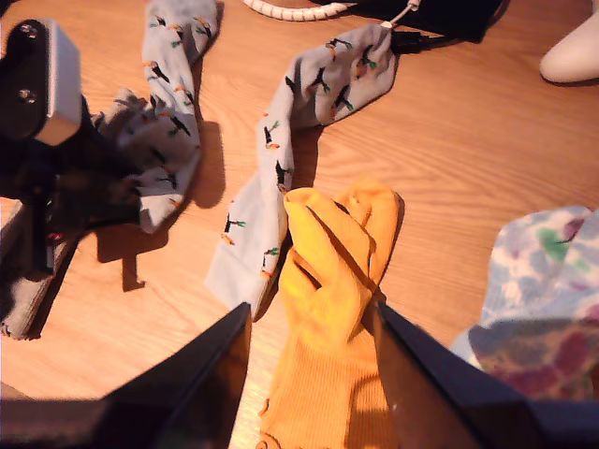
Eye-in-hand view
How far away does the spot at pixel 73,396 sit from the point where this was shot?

32.7 cm

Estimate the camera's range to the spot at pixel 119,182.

34.3 cm

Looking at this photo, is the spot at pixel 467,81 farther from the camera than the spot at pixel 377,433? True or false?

true

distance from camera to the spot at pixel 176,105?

38.6 cm

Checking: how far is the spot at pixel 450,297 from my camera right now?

31.5 cm

